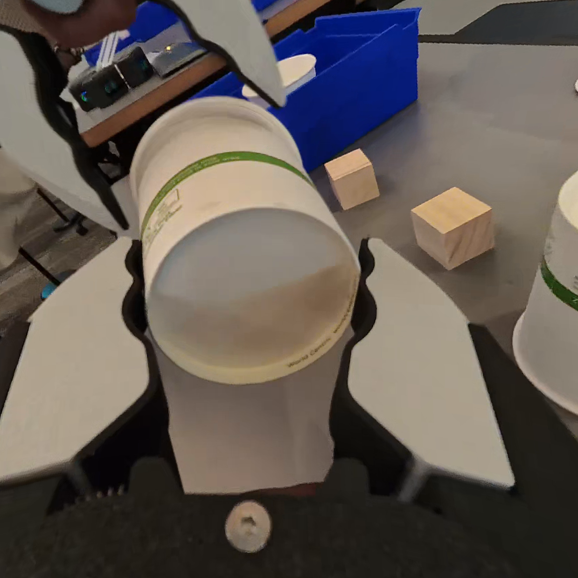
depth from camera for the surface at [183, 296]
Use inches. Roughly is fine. Around 4 in.
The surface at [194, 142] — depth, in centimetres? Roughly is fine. Around 13 cm.
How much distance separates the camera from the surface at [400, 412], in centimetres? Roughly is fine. Around 7 cm.
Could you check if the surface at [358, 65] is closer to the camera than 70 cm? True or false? True.
